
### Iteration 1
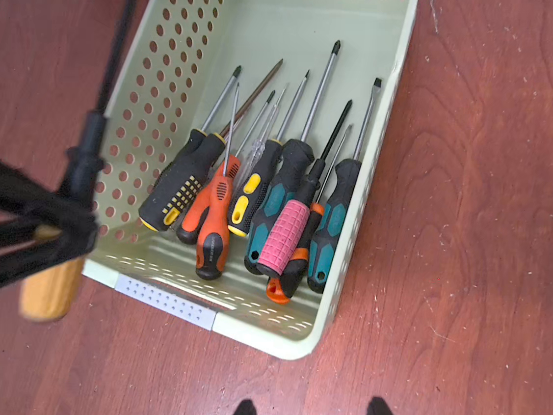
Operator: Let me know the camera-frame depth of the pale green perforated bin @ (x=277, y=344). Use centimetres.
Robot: Approximately 18.5 centimeters

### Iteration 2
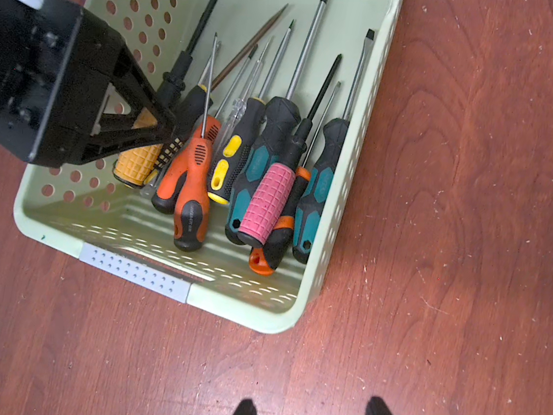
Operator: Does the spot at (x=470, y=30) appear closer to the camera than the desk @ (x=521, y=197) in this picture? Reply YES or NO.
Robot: NO
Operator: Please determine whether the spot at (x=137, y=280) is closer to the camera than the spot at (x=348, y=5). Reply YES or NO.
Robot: YES
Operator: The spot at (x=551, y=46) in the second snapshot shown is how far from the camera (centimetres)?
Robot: Approximately 22.6 centimeters
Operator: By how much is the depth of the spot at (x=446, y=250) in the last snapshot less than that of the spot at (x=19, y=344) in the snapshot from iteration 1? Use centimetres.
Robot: 14.4 centimeters
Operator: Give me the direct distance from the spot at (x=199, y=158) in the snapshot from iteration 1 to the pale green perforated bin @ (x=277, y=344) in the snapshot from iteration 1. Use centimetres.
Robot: Approximately 17.7 centimeters
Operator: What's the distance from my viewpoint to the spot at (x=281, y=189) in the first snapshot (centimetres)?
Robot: Approximately 27.6 centimeters
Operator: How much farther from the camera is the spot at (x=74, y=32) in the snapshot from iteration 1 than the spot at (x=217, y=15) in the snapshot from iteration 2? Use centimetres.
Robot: 13.9 centimeters
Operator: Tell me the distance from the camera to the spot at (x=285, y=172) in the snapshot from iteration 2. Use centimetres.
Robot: Approximately 23.9 centimeters
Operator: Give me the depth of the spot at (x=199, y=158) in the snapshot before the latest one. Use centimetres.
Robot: Approximately 30.5 centimeters
